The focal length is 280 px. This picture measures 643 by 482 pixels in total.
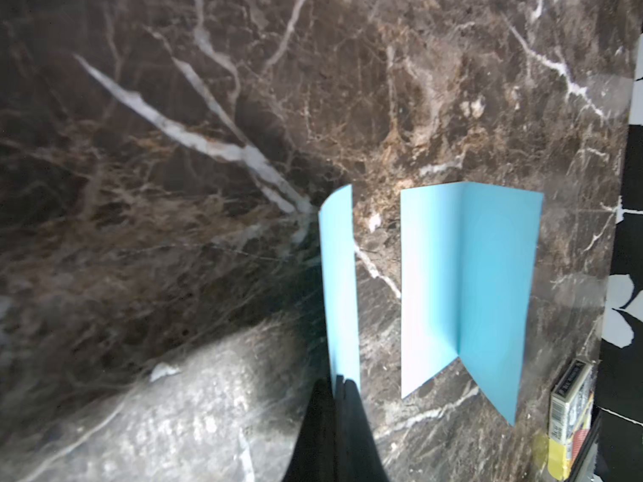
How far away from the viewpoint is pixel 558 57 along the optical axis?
23.5 cm

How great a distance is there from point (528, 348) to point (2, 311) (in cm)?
37.6

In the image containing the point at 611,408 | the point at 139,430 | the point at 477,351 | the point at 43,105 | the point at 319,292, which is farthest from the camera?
the point at 611,408

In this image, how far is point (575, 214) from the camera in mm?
318

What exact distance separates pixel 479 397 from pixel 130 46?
299 millimetres

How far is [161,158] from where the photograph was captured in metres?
0.088

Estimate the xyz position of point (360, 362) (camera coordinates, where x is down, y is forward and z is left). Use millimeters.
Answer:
(59, 149, -21)

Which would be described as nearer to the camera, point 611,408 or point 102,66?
point 102,66

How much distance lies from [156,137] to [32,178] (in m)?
0.029

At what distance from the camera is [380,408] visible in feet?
0.539

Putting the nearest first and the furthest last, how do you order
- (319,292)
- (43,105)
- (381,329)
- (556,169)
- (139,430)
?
1. (43,105)
2. (139,430)
3. (319,292)
4. (381,329)
5. (556,169)

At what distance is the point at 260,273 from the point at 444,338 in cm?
14.3

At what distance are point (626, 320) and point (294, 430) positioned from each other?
0.721m

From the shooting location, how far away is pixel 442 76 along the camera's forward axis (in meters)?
0.153

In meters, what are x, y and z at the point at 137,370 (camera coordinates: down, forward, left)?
(0.037, 0.094, 0.057)

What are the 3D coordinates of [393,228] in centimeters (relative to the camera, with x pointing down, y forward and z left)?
(-0.6, 14.8, -3.8)

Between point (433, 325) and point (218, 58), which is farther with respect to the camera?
point (433, 325)

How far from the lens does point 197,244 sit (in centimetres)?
9.7

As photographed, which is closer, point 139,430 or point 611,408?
point 139,430

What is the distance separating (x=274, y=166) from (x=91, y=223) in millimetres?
56

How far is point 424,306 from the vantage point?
173 millimetres

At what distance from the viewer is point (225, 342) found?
0.353ft

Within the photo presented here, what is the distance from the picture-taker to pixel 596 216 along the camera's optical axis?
37.4 cm
